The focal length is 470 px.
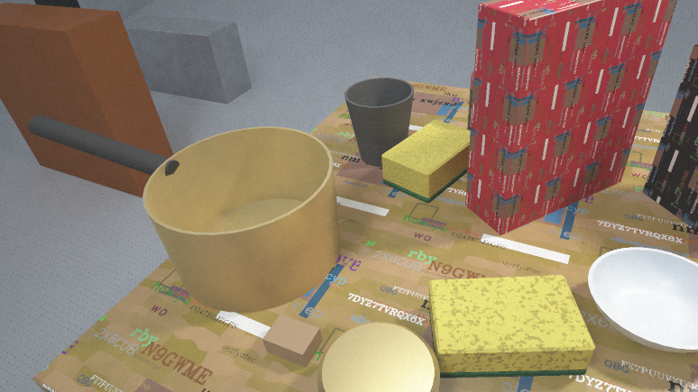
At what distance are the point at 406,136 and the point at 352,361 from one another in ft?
1.036

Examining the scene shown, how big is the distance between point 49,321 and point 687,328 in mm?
1566

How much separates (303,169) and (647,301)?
1.105 feet

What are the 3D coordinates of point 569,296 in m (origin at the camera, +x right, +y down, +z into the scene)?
(0.168, 0.077, 0.354)

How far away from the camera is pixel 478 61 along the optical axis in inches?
15.93

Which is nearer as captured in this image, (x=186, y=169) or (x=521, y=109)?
(x=521, y=109)

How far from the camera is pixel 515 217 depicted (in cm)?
45.7

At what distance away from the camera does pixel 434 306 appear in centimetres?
36.0

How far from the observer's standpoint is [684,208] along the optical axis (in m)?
0.447

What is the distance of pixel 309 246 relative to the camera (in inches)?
15.86

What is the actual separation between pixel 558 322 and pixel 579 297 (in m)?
0.071

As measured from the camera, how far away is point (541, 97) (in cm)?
38.5

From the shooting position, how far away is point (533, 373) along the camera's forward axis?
338 millimetres

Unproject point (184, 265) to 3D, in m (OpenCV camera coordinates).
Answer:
(-0.139, 0.059, 0.397)

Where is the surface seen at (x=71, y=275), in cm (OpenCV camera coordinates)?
(-90.9, 26.0, 154.0)

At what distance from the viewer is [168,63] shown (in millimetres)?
2534

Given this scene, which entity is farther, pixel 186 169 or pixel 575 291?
pixel 186 169

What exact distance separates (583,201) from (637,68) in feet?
0.459

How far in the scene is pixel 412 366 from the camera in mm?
319

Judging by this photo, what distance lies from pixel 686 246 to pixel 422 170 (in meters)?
0.253
